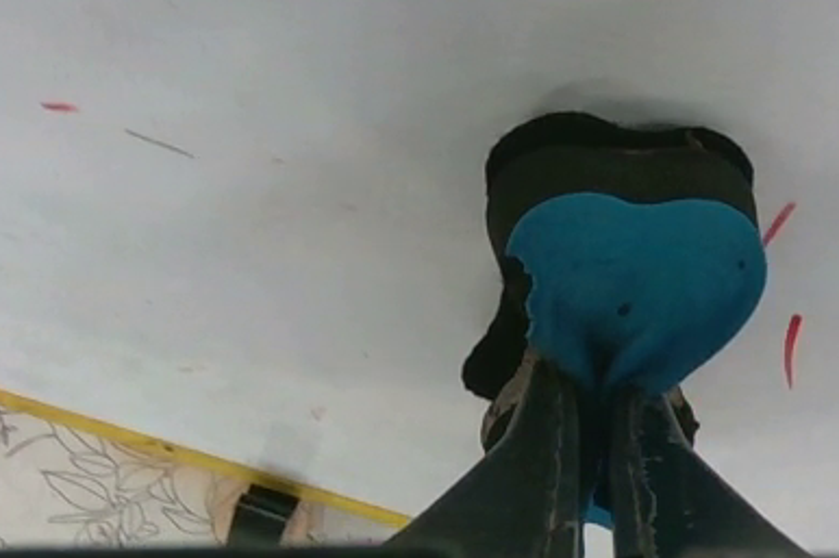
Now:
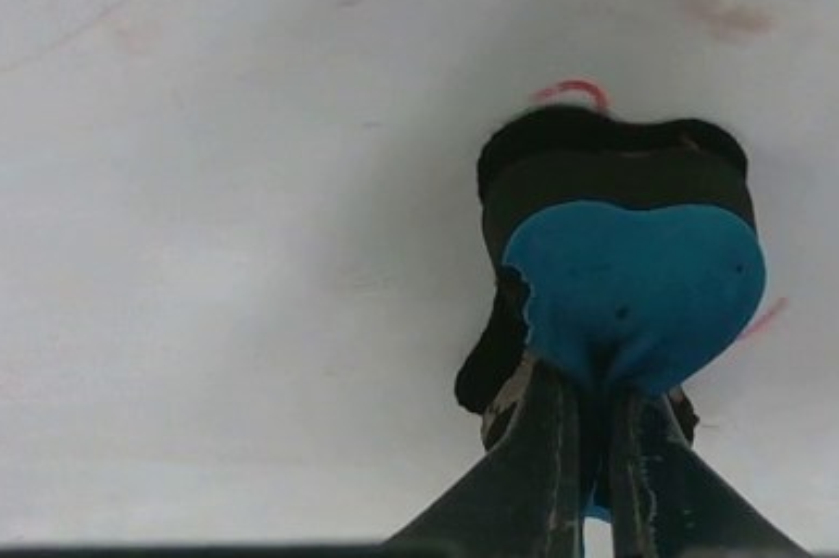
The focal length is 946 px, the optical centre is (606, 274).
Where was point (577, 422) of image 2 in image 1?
on the gripper
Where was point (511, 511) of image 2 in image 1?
on the gripper
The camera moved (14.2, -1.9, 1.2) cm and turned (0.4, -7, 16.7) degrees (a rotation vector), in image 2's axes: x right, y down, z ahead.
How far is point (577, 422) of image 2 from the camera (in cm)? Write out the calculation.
Same point in image 1: it moves with the camera, so can't triangulate
Depth by eye ≈ 11.8 cm
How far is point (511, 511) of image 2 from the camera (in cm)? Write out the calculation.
Same point in image 1: it moves with the camera, so can't triangulate
Depth by eye ≈ 8.8 cm
